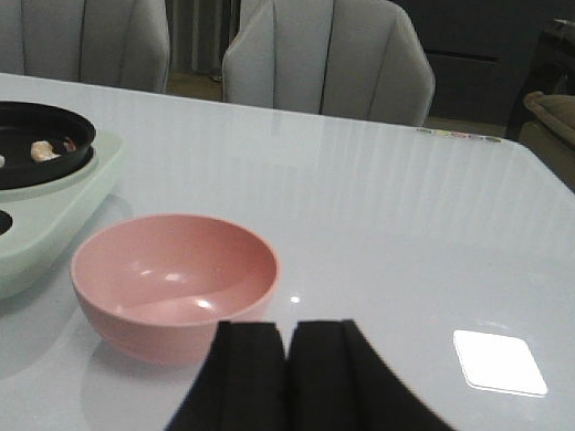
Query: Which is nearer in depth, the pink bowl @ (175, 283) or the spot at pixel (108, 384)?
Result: The spot at pixel (108, 384) is nearer.
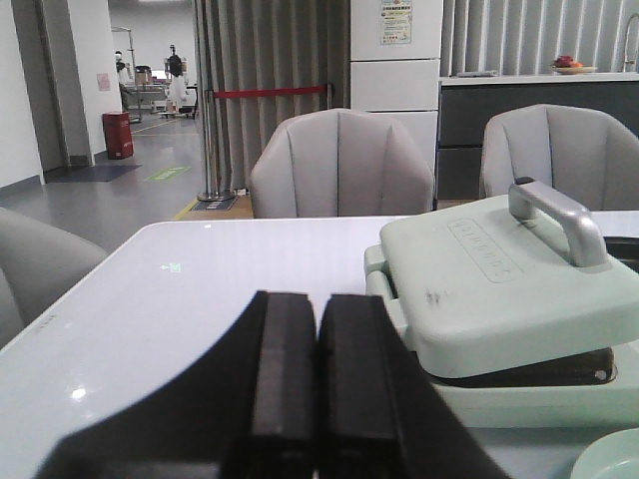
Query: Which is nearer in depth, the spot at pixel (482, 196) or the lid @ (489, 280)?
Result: The lid @ (489, 280) is nearer.
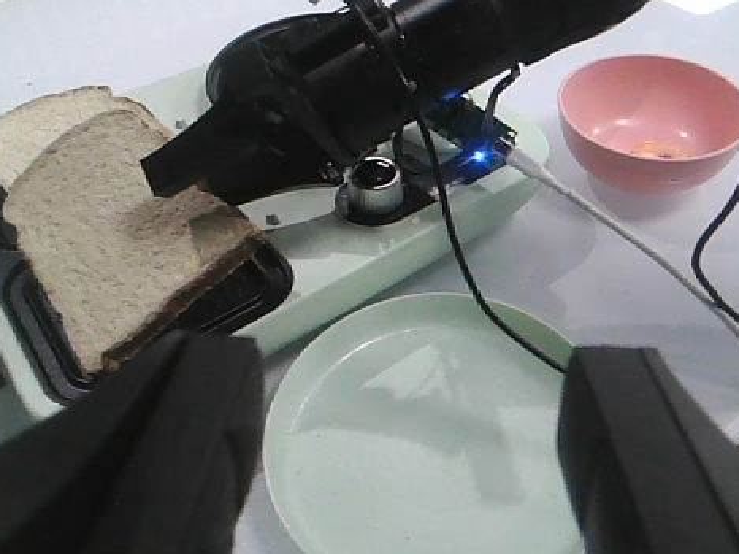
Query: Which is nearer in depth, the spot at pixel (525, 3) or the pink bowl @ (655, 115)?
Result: The spot at pixel (525, 3) is nearer.
